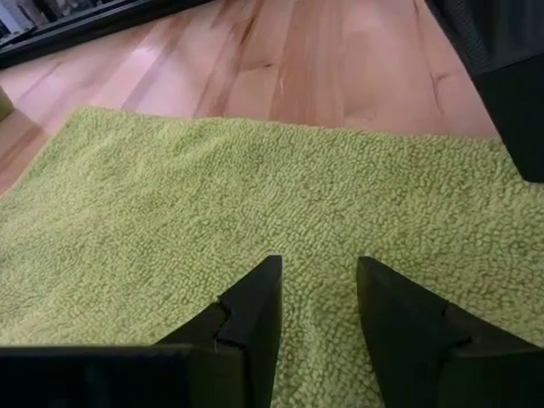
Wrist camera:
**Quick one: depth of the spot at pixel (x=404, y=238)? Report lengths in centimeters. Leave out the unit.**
11.4

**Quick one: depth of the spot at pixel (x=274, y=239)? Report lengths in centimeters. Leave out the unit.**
13.2

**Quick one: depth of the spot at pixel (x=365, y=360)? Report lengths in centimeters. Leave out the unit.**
9.6

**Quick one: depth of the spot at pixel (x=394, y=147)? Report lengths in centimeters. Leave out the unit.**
14.0

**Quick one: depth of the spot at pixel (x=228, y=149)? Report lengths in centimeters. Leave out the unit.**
17.7

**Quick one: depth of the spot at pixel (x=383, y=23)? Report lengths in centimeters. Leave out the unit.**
21.9

